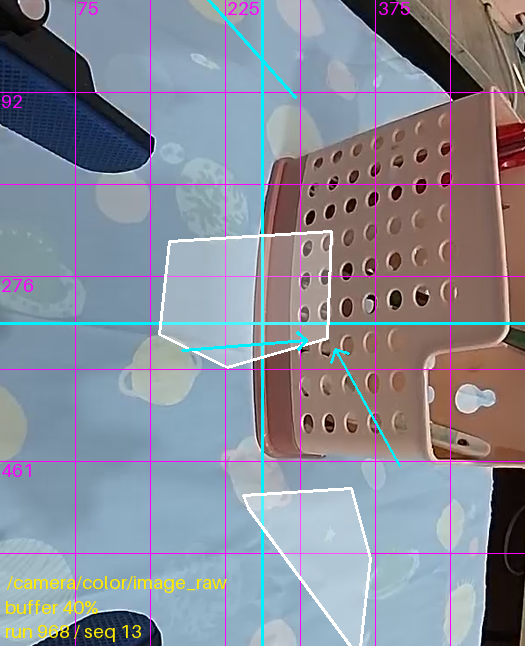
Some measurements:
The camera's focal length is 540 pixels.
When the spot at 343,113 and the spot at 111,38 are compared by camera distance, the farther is the spot at 343,113.
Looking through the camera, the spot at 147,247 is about 269 mm away.
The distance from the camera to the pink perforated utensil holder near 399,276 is 249 mm.
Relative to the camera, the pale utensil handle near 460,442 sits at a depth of 266 mm.
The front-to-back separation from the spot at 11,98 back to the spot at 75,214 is 167 mm.
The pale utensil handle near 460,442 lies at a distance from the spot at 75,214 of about 224 mm.
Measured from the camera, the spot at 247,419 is 293 mm away.
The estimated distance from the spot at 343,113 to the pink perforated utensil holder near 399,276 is 201 mm.
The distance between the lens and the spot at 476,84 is 591 mm.
